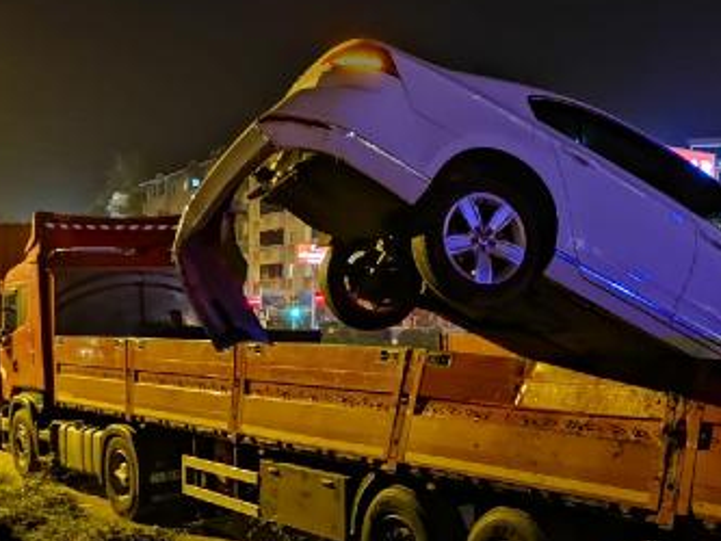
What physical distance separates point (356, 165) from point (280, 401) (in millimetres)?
3353

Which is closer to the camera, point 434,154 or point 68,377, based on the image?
point 434,154

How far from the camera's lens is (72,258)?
39.4 feet

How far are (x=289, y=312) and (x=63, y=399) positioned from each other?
54784 mm

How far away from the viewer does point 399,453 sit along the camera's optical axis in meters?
6.10

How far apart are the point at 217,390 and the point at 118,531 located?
185 cm

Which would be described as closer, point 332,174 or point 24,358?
point 332,174

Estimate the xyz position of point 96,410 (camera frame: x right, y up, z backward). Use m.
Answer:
(-2.86, -1.53, -10.70)

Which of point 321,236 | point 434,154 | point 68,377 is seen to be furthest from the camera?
point 68,377

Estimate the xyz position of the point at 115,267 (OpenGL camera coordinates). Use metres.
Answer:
(-3.04, 0.03, -12.36)

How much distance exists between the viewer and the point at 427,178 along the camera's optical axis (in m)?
4.51

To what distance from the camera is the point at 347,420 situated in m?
6.61

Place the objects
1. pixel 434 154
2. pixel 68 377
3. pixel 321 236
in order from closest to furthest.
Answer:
pixel 434 154
pixel 321 236
pixel 68 377

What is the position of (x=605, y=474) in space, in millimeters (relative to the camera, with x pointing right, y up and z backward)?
(1246, -1045, -4688)

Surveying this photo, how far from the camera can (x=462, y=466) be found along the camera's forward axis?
220 inches

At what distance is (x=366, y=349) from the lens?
251 inches

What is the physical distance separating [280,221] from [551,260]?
2668 inches

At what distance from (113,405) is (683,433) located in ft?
23.9

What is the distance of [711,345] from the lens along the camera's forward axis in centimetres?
500

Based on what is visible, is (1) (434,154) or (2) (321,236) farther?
(2) (321,236)

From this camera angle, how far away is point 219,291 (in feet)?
21.8

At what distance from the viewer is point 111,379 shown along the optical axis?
408 inches

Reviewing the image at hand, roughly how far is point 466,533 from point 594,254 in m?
2.19
